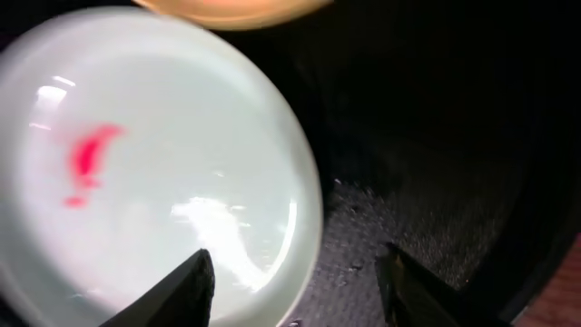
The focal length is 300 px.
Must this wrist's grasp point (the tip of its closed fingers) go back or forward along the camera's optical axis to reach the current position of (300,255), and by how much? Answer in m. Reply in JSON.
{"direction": "forward", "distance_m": 0.058}

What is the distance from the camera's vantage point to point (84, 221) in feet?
0.56

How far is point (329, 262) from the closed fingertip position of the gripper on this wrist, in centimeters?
6.9

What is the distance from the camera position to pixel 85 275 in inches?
6.90

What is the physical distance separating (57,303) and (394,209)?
0.656 ft

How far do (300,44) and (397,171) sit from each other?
78 mm

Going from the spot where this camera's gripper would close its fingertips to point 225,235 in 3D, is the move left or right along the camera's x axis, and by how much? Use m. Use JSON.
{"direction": "left", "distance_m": 0.033}

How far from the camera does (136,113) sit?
0.15 m

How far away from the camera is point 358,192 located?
0.490ft

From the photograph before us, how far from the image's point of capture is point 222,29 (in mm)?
140

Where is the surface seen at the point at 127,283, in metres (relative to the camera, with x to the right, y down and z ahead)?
(-0.095, 0.072, 0.173)

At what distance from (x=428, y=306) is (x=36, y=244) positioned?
0.693ft

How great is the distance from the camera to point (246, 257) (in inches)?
6.26

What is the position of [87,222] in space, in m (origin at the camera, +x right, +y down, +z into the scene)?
(-0.116, 0.035, 0.169)

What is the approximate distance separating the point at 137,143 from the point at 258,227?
0.08 m

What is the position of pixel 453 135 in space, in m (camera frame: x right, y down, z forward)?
(0.079, -0.013, 0.139)

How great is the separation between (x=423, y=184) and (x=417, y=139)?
2.3cm

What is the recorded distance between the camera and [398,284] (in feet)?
0.25

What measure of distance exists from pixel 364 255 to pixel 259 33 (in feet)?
0.41

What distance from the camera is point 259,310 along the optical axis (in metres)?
0.16

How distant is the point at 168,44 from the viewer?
14.2 centimetres

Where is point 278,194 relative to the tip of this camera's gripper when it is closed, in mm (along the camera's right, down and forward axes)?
(-5, -18, 57)
